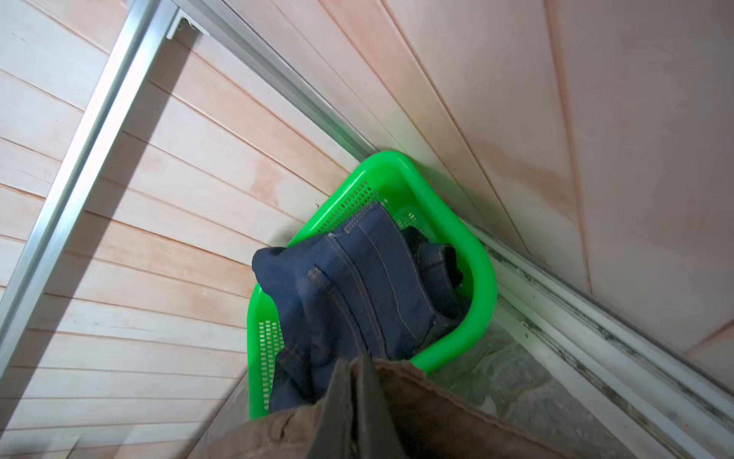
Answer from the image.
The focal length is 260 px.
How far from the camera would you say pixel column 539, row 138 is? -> About 11.7 centimetres from the camera.
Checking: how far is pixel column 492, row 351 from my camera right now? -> The camera is 27.5 centimetres from pixel column 492, row 351.
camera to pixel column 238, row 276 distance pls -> Somewhere near 48.5 centimetres.
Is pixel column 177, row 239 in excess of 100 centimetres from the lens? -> no
